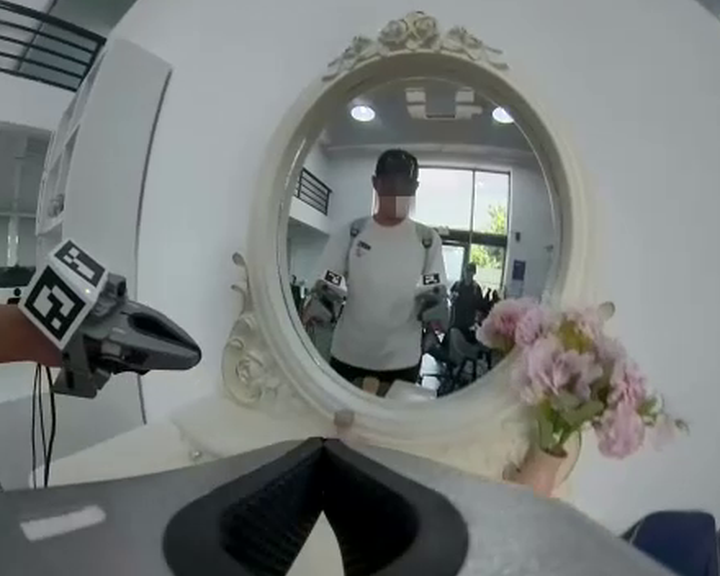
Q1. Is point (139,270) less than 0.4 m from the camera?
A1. No.

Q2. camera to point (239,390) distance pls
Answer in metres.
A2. 0.435

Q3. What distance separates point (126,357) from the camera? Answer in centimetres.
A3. 17.2

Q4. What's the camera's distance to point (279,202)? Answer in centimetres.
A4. 42.6

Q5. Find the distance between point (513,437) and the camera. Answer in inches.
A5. 11.4

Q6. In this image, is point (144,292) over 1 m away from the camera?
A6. No.

